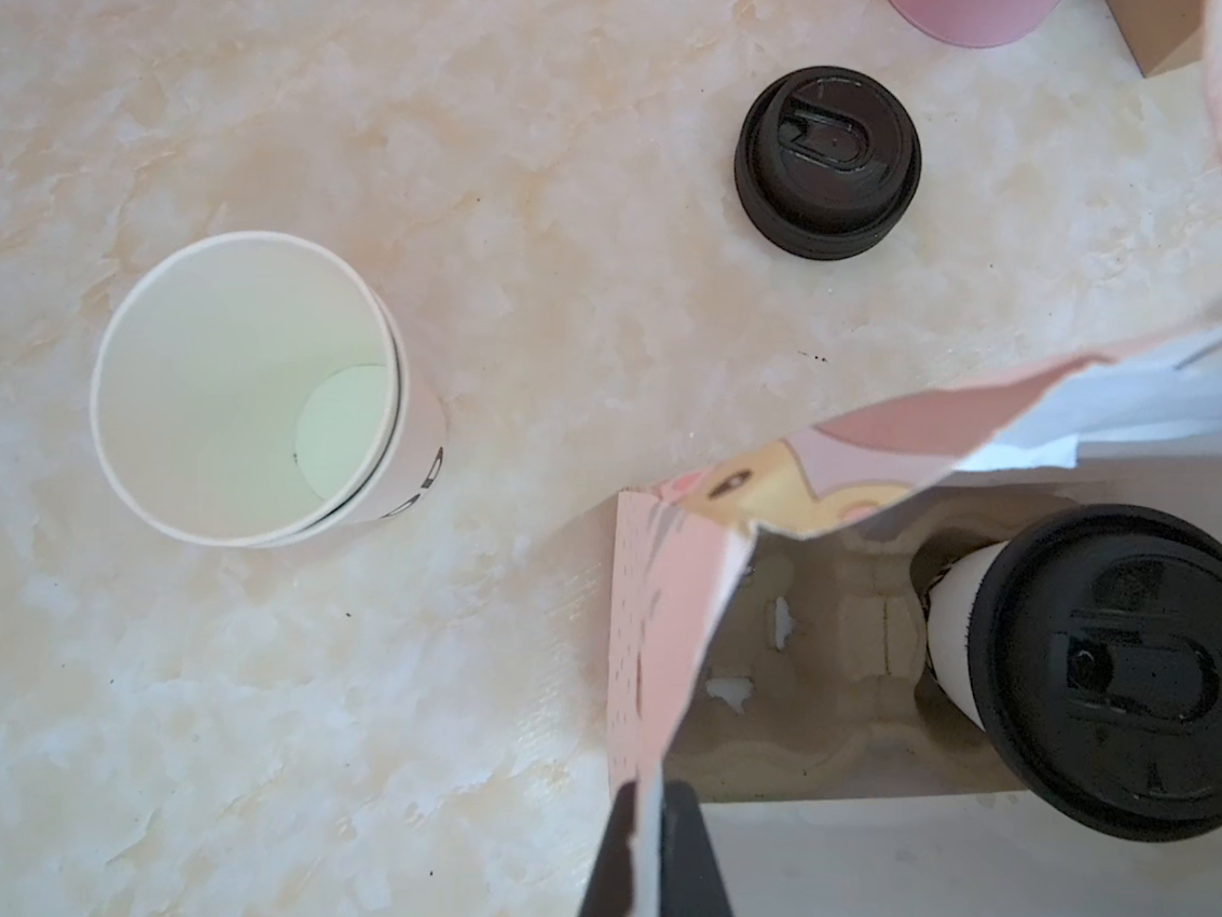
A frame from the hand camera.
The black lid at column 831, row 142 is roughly 9 centimeters across.
